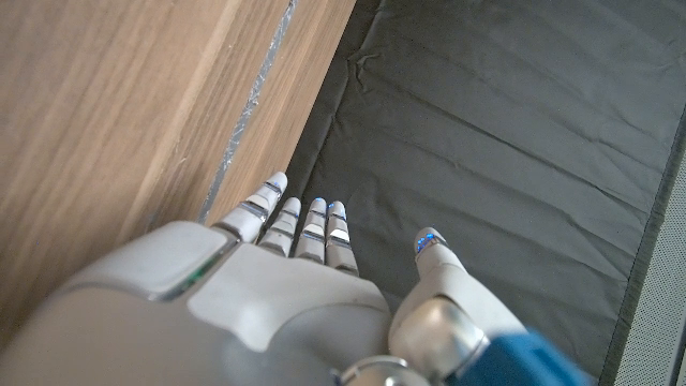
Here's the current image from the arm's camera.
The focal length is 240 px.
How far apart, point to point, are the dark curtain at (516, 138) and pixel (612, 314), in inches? 16.6
